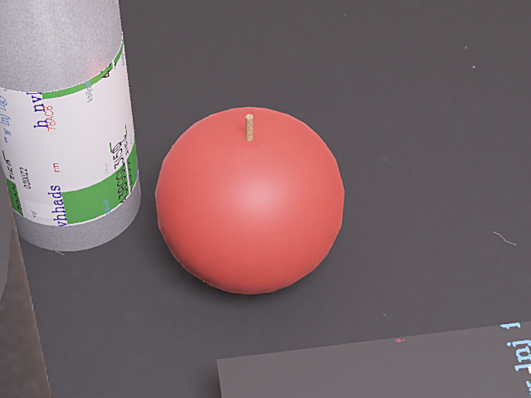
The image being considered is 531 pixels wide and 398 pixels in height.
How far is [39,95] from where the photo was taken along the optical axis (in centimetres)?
35.1

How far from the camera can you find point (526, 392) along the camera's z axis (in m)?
0.34

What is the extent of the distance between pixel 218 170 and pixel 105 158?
0.05 m

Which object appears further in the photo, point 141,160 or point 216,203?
point 141,160

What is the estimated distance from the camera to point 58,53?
1.118ft

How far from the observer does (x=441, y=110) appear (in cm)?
46.4

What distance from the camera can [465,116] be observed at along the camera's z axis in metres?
0.46

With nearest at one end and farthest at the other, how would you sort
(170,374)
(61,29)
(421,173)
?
(61,29) < (170,374) < (421,173)

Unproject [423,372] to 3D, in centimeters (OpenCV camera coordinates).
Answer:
(5.0, 5.5, 34.4)

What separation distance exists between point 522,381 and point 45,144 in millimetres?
176

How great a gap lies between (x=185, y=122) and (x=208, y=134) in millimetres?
92

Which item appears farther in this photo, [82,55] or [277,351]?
[277,351]

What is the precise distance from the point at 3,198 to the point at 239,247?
103 mm

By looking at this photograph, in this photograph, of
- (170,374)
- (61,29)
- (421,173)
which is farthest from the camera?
(421,173)

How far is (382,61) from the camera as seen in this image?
0.48 m

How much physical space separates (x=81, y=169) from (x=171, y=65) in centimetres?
11.5

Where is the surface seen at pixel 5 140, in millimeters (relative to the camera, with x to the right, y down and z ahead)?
(-89, -20, 372)

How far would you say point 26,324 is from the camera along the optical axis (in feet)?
0.94

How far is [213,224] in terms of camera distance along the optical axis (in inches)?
14.05

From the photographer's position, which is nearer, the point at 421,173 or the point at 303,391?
the point at 303,391

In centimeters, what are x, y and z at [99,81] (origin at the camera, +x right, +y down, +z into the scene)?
(-5.5, -3.9, 35.9)

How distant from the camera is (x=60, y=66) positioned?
1.130 ft

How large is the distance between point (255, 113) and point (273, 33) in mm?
130
